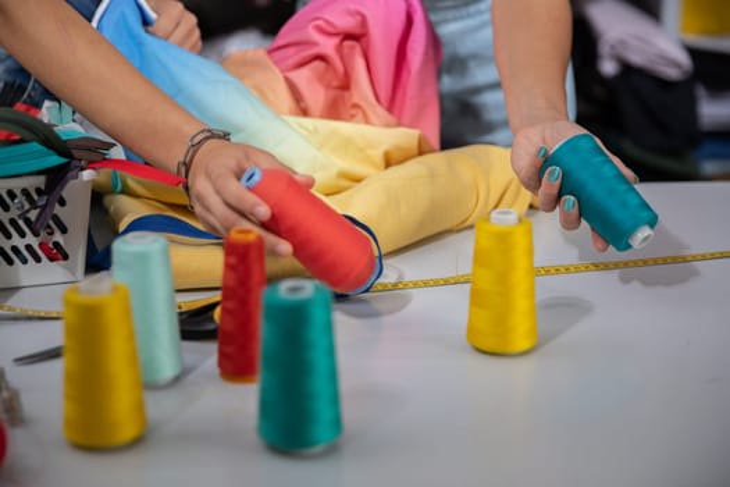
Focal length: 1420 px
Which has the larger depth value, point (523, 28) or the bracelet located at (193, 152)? Farther: point (523, 28)
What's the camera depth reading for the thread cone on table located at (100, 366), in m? Approximately 0.953 m.
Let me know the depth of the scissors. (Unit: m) That's 1.151 m.
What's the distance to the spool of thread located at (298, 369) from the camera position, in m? Roughly 0.943 m.
